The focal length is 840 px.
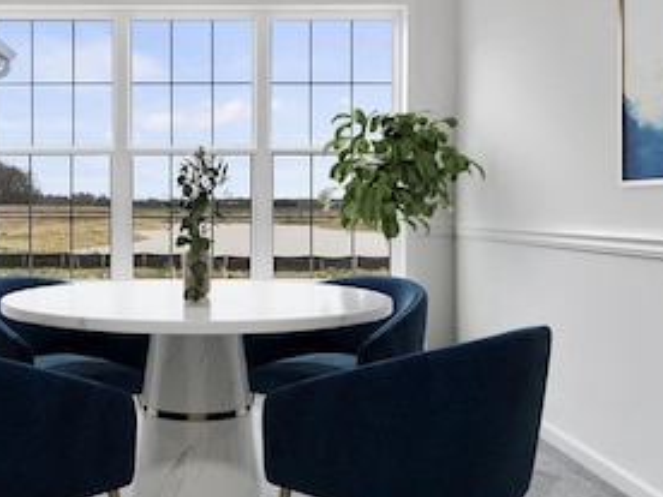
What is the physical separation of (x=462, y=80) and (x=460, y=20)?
13.9 inches

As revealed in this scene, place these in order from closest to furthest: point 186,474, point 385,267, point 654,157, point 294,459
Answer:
point 294,459 < point 186,474 < point 654,157 < point 385,267

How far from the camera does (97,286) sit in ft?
9.27

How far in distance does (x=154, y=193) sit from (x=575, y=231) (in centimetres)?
246

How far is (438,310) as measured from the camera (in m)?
5.07

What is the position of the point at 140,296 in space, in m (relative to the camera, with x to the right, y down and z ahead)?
(-0.58, 0.15, 2.52)

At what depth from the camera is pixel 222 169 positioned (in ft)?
8.06

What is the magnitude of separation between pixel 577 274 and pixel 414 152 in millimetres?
1159

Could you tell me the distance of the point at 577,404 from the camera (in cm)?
364

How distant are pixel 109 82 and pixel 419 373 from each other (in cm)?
358

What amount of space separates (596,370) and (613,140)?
2.88 feet

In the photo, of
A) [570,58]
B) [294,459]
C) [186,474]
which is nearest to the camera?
[294,459]

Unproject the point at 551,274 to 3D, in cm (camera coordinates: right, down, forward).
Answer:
(91, 10, 381)

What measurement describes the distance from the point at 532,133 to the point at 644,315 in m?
1.19

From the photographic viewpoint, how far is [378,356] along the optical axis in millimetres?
2708

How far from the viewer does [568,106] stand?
3.63m

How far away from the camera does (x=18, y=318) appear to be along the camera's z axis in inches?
83.7

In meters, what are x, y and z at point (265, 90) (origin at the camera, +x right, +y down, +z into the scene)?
(-0.40, -0.95, 4.98)

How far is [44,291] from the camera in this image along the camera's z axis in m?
2.56

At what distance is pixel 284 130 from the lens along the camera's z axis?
199 inches

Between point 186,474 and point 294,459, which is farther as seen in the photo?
point 186,474

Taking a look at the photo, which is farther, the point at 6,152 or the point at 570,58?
the point at 6,152
